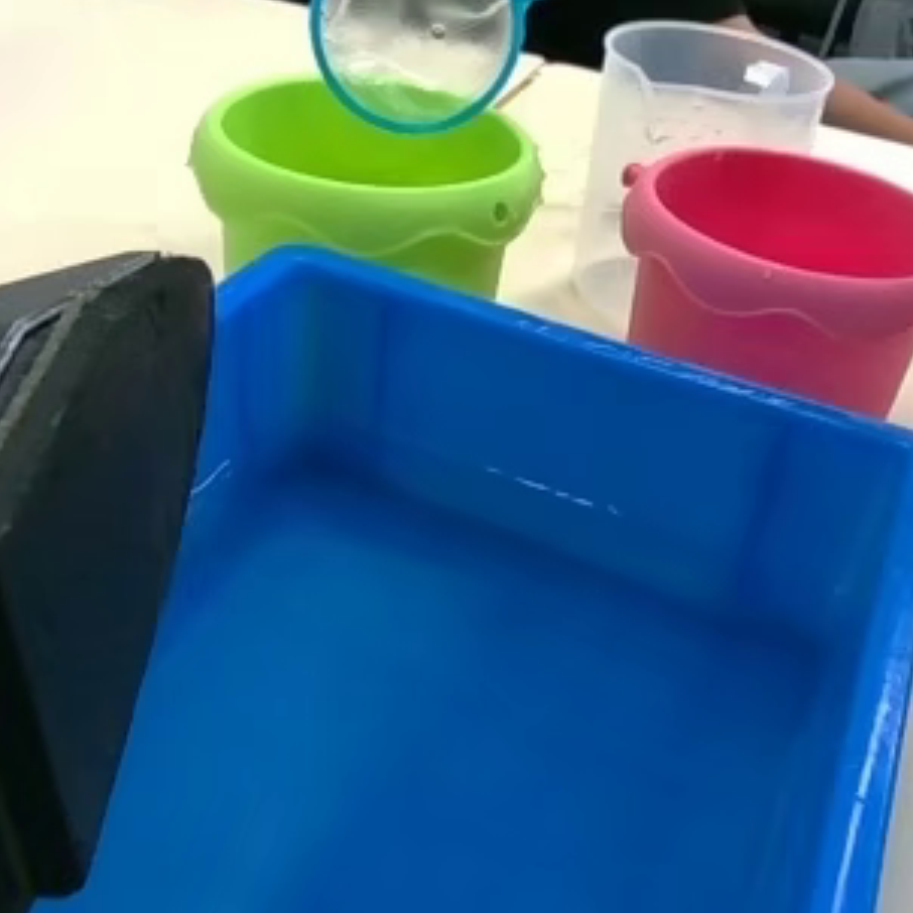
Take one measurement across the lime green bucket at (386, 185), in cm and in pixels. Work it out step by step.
True span: about 11.7 cm
Edges: (193, 167), (539, 200)
Span in the image = sqrt((539 - 193)^2 + (200 - 167)^2) = 348 px
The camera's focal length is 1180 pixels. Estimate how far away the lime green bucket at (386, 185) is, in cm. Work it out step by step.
Depth = focal length * true span / span in the image = 1180 * 11.7 / 348 = 39.7 cm
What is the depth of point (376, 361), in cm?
34.4
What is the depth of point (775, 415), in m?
0.313
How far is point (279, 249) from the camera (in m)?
0.344
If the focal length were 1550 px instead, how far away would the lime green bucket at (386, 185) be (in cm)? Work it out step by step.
Depth = focal length * true span / span in the image = 1550 * 11.7 / 348 = 52.1 cm
